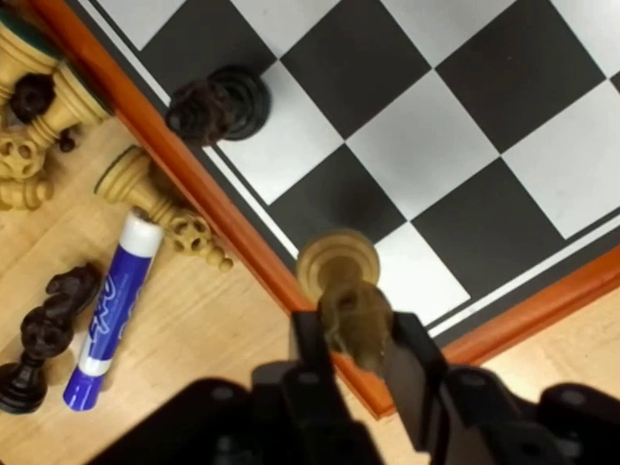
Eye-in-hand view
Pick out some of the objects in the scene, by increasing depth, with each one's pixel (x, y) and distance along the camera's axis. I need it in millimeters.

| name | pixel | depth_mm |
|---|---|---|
| dark wooden chess piece | [232, 103] | 212 |
| dark wooden chess piece | [34, 94] | 250 |
| blue and white marker | [139, 240] | 265 |

